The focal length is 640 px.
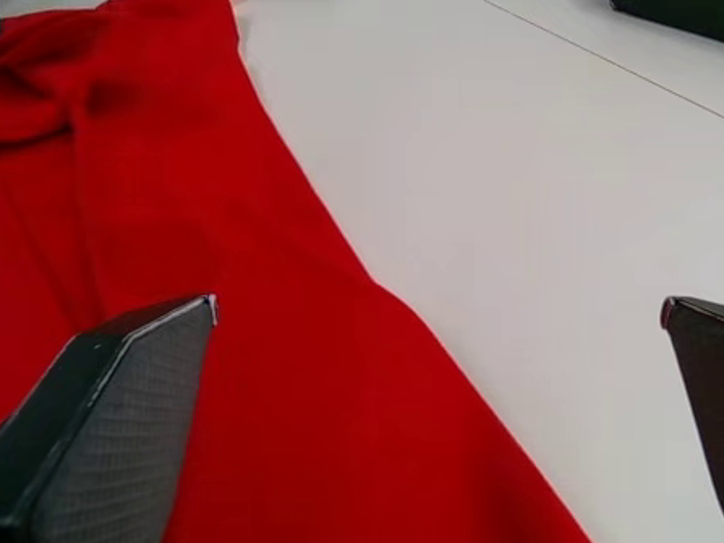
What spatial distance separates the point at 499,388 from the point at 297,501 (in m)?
0.065

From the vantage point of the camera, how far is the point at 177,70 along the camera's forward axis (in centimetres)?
32.8

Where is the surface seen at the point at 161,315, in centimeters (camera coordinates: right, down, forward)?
(-2.6, 0.5, 8.5)

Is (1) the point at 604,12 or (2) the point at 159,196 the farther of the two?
(1) the point at 604,12

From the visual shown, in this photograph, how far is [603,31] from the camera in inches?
15.95

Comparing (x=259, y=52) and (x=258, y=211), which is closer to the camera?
(x=258, y=211)

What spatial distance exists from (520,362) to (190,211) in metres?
0.133

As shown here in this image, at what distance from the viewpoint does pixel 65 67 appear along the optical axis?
0.319 m

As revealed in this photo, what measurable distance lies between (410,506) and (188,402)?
0.273 feet

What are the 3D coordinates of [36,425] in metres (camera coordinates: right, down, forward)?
(-0.031, 0.015, 0.064)

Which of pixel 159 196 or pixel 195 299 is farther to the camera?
pixel 159 196

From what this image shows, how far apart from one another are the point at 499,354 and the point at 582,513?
5.3cm

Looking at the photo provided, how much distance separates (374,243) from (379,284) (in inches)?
0.99

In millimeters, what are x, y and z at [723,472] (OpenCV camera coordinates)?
(47, 26, 82)

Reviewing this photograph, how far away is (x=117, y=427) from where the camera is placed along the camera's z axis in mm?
70

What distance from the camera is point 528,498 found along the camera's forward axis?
15.6 centimetres

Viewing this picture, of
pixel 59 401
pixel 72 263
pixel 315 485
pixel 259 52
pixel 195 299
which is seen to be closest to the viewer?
pixel 59 401

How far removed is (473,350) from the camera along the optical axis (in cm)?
19.6

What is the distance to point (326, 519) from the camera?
154 mm

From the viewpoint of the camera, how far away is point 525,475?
16.0cm

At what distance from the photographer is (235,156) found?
27.4 cm

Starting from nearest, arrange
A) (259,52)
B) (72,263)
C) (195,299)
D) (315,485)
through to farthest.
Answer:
(195,299)
(315,485)
(72,263)
(259,52)

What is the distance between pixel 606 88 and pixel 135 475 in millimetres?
335
